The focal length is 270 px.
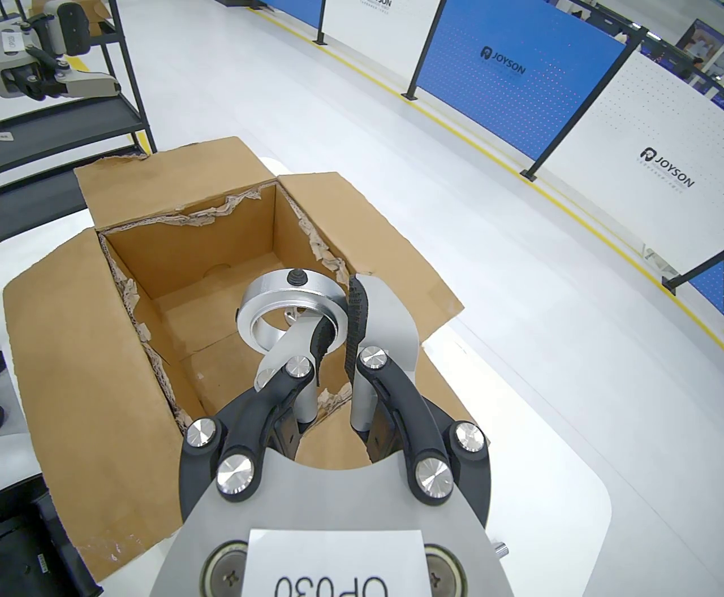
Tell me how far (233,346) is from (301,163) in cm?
161.9

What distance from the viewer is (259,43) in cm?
263.9

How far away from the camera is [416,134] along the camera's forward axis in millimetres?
2255

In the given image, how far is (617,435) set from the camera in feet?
3.953

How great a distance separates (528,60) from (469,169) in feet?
3.146

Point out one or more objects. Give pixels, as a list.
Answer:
- black set screw (298, 278)

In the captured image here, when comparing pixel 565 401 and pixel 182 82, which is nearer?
pixel 565 401

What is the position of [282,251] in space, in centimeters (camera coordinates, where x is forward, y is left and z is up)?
(48.7, 11.0, 7.4)

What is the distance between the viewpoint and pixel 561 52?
1.747 metres

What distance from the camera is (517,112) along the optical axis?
7.079 ft

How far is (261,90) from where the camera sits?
2145 mm

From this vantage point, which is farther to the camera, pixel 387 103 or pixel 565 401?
pixel 387 103

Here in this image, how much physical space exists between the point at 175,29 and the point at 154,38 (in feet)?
1.103

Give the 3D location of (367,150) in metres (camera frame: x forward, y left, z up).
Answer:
(1.974, -0.179, 1.051)

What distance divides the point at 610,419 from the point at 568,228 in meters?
1.466

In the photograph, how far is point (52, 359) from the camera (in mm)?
238

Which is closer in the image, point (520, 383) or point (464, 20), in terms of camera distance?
point (520, 383)

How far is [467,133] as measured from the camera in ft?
8.154
